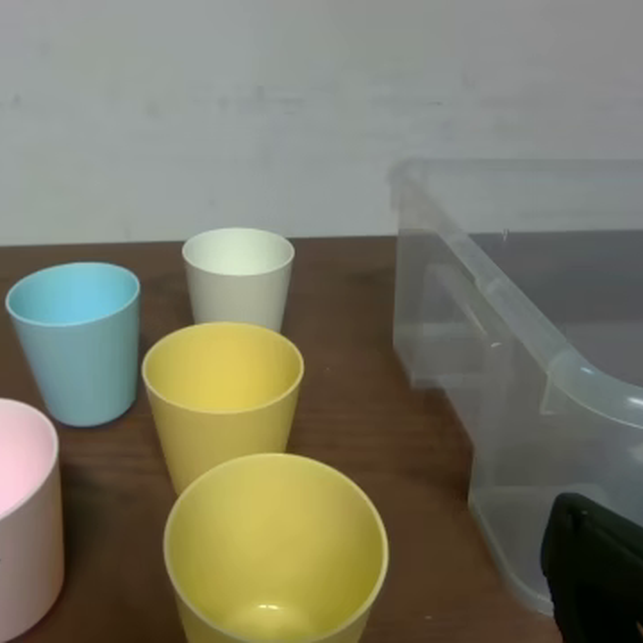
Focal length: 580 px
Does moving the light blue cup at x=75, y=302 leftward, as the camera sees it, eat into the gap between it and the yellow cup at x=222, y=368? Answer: No
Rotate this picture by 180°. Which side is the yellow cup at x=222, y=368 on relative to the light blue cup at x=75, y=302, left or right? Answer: Left
